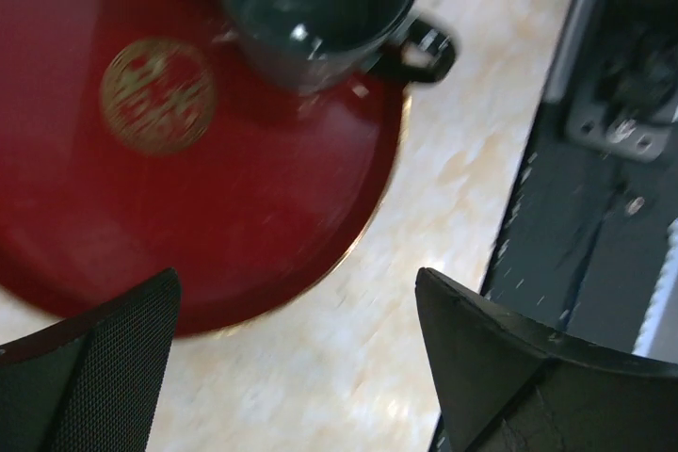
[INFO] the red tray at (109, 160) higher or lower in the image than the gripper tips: Higher
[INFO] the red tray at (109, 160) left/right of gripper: Left
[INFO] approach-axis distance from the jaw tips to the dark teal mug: 93 mm
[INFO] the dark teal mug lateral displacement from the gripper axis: Right 5 mm
